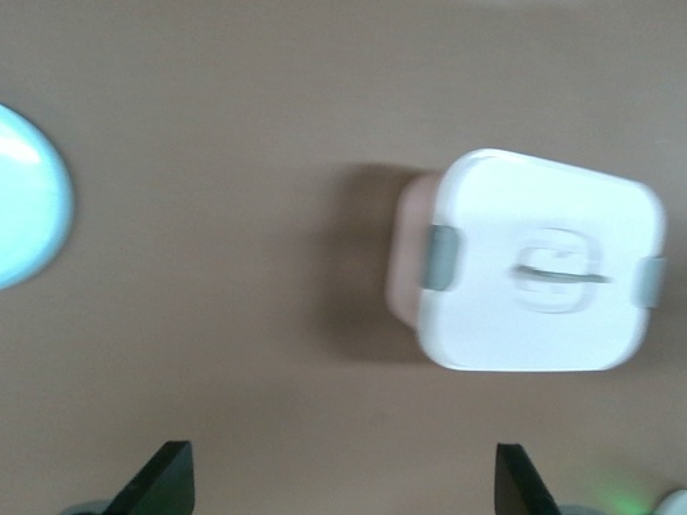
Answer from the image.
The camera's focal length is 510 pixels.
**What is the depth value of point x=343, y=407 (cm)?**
approximately 66.8 cm

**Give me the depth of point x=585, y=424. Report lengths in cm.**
approximately 83.4 cm

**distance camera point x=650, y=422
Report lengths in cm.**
approximately 89.6 cm

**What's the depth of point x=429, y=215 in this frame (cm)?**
approximately 54.4 cm

